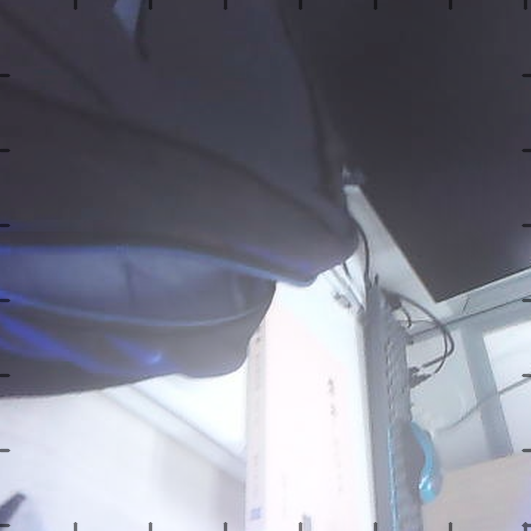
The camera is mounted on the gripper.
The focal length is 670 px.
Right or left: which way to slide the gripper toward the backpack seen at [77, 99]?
left
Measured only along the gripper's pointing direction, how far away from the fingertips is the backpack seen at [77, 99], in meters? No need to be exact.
about 0.19 m
